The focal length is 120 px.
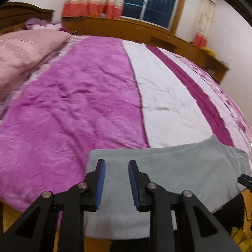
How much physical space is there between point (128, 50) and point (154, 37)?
1.707 meters

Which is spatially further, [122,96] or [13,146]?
[122,96]

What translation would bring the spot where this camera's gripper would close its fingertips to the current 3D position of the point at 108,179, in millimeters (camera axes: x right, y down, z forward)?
(-16, 44, 47)

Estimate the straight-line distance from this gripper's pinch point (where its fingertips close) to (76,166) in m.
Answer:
0.100

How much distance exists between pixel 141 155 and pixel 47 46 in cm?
65.4

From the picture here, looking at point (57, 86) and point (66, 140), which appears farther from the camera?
point (57, 86)

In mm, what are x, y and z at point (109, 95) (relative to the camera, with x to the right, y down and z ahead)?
(-49, -91, 346)

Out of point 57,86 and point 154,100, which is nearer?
point 57,86

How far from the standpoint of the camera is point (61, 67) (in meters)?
0.425

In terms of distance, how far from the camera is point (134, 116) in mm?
306

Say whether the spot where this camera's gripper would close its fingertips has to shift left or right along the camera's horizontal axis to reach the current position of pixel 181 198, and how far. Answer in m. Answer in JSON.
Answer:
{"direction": "right", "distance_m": 0.050}

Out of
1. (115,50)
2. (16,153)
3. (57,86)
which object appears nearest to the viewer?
(16,153)

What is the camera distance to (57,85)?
31.9cm

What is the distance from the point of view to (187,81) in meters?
0.620

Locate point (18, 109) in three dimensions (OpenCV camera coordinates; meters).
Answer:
(-0.276, -0.048, 0.211)

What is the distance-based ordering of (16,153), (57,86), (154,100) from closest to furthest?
1. (16,153)
2. (57,86)
3. (154,100)

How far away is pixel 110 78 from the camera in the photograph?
0.424 meters

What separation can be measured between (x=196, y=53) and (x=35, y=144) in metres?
2.794

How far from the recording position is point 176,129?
0.313 metres

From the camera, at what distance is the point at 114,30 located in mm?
1655

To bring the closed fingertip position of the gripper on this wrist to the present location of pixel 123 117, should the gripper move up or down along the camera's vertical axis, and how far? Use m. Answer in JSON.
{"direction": "up", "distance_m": 0.064}

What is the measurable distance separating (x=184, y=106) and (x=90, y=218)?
44.6 centimetres

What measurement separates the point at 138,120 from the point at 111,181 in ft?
0.560

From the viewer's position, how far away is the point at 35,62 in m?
0.328

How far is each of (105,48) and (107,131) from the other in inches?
29.30

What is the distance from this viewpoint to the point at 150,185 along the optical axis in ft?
0.246

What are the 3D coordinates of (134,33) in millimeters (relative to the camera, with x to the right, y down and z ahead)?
(205, -1749, 1723)
